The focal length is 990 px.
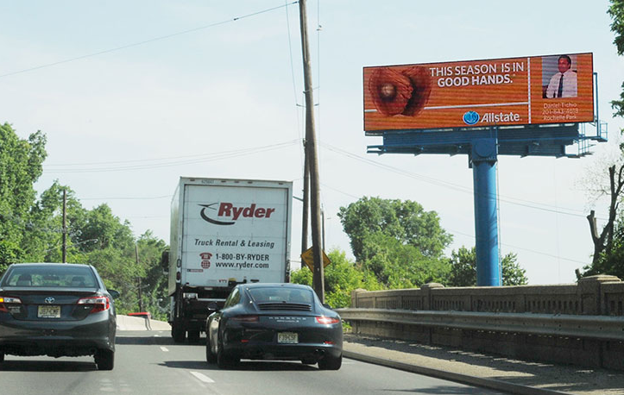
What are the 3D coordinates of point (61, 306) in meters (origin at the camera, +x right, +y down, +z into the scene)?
(-3.55, 1.55, 14.02)

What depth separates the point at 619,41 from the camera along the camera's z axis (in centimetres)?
3101

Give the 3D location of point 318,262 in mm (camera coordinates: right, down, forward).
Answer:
(168, 1809, 27527)

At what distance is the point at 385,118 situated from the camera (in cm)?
5319

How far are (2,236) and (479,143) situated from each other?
41563mm

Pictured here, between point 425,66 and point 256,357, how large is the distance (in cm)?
3934

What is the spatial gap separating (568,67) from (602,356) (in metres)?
39.3

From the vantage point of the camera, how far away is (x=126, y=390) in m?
11.9

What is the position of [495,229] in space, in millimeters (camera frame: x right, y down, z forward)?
(9692, 1707, 52374)

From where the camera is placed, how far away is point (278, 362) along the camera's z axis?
18185 mm

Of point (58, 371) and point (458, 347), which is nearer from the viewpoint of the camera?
point (58, 371)

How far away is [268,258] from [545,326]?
945 centimetres

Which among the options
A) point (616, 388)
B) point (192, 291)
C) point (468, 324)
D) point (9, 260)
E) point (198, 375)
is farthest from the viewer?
point (9, 260)

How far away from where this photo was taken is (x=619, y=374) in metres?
13.4

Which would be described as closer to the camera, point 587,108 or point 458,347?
point 458,347

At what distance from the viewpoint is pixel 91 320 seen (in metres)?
14.1

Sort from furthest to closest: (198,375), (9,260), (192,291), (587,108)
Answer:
(9,260) → (587,108) → (192,291) → (198,375)

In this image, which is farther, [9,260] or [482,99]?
[9,260]

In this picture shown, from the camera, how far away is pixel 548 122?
2007 inches

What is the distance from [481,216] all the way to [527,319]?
36154mm

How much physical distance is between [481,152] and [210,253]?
30.5 meters

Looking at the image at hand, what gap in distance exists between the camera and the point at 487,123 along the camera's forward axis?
51.5m

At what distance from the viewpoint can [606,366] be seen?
14165 mm
